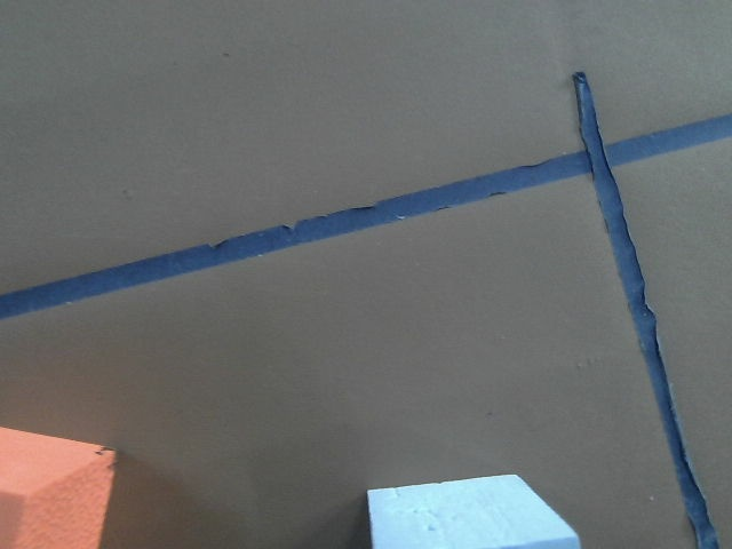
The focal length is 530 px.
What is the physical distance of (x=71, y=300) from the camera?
0.21m

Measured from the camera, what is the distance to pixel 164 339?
21.5 cm

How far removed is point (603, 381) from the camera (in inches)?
8.67

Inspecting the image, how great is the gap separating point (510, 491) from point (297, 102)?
17.5 centimetres

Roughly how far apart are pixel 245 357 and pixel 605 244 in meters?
0.16

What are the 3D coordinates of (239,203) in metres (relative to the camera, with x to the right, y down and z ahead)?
(-0.052, -0.031, 0.219)

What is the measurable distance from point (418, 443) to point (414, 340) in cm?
4.1

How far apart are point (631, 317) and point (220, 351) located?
0.17 meters

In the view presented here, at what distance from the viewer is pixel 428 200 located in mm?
222

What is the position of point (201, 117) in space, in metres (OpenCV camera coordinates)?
(-0.068, -0.067, 0.221)

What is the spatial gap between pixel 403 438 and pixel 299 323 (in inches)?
2.48

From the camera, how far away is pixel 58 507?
16.9 cm

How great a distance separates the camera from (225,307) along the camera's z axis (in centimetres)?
21.6

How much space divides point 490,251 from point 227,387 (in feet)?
0.40

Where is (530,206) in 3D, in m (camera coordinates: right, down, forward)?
(0.069, -0.030, 0.224)

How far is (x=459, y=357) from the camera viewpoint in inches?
8.60

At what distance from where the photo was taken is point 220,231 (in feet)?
0.72

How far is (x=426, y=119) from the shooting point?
0.23 meters
